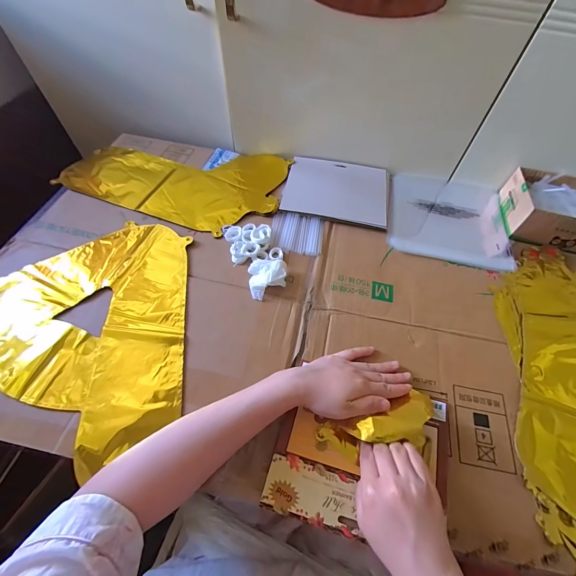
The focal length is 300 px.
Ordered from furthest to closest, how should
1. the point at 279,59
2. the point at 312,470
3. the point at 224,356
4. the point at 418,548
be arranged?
the point at 279,59
the point at 224,356
the point at 312,470
the point at 418,548

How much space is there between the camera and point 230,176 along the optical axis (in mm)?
601

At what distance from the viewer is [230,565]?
1.328 ft

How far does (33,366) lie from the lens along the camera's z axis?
0.390 m

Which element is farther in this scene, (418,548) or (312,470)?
(312,470)

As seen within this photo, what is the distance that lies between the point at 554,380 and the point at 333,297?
0.316m

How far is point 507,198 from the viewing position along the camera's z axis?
0.562 meters

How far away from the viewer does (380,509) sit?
0.277 meters

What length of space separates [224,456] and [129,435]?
0.393ft

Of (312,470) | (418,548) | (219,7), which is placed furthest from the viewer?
(219,7)

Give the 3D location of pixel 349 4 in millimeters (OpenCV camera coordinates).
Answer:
(94, -425, 434)

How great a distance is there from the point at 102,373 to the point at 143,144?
0.506 meters

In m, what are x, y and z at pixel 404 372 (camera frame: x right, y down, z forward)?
(0.154, 0.111, 0.391)

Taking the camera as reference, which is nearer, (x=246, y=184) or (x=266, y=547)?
(x=266, y=547)

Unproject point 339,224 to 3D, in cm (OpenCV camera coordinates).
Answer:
(9.6, -11.7, 54.1)

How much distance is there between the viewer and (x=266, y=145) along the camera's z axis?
64.0 cm

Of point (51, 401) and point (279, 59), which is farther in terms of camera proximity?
point (279, 59)

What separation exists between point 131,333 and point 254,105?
0.475 metres

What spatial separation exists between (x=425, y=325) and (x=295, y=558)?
14.33 inches

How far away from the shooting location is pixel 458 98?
0.598 meters

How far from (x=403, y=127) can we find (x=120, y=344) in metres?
0.679

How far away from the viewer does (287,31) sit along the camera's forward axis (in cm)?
53.0

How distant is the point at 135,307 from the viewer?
1.393 ft
